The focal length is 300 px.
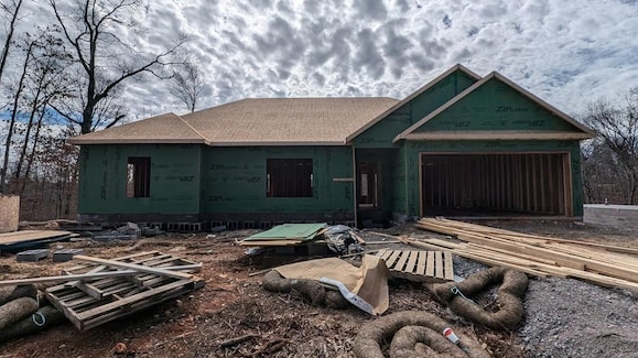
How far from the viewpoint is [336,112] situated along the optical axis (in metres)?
14.2

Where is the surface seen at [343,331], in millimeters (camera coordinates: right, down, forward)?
(259, 1643, 3320)

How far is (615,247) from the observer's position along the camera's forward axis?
5.65 metres

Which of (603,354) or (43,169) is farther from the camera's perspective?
(43,169)

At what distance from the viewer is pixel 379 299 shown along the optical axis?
3886 mm

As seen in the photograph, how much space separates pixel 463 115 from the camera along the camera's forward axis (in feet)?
32.4

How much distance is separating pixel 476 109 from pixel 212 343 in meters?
9.95

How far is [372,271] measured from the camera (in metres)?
4.10

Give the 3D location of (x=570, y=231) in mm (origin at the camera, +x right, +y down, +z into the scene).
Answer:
(6504, 1367, 8070)

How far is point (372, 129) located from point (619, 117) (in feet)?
84.7

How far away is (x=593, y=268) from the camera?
4301 mm

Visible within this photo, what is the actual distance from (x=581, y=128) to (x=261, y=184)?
10.4 metres

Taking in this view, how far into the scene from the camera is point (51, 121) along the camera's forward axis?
1788 centimetres

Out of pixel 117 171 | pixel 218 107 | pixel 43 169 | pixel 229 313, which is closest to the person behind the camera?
pixel 229 313

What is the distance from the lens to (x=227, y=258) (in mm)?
6434

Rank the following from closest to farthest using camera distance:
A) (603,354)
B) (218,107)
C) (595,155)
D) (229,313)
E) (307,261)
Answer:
(603,354), (229,313), (307,261), (218,107), (595,155)

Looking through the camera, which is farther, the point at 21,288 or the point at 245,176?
the point at 245,176

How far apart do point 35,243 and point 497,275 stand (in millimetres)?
10337

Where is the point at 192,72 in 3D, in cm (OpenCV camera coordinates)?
(-1086, -916, 2567)

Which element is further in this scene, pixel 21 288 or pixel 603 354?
pixel 21 288

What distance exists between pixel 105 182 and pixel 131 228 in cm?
217

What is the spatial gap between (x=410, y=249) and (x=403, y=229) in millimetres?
2772

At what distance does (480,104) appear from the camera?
390 inches
